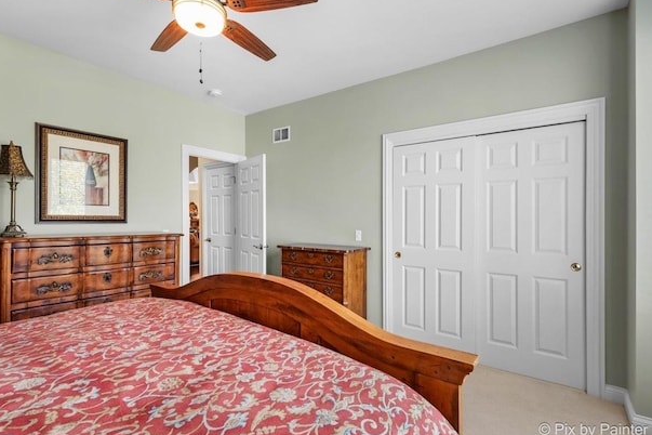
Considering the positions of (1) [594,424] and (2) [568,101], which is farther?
(2) [568,101]

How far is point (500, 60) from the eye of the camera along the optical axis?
9.04 ft

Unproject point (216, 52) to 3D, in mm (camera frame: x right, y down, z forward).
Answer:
(-936, -1408, 2779)

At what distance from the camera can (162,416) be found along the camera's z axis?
76 centimetres

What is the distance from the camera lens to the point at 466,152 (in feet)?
9.59

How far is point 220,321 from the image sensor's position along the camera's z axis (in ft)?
4.79

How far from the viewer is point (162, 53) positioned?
2.80 meters

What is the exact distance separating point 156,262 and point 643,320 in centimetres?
356

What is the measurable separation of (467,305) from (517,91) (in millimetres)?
1838

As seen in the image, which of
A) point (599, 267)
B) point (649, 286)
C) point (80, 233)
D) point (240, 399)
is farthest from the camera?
point (80, 233)

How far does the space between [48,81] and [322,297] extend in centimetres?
309

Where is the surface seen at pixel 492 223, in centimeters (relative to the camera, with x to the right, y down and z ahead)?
(142, 5, 283)

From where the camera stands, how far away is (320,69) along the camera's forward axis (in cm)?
316

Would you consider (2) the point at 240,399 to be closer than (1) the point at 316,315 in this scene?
Yes

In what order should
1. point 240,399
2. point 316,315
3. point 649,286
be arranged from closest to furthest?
point 240,399
point 316,315
point 649,286

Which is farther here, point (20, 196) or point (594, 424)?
point (20, 196)

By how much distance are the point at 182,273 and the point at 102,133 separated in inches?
65.0

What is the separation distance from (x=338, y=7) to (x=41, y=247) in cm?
267

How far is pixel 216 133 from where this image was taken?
413cm

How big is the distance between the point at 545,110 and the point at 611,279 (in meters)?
1.31

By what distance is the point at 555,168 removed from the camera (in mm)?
2565

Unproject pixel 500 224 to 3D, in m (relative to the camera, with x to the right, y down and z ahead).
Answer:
(1.46, 0.06, 2.80)

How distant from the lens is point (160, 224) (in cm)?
350
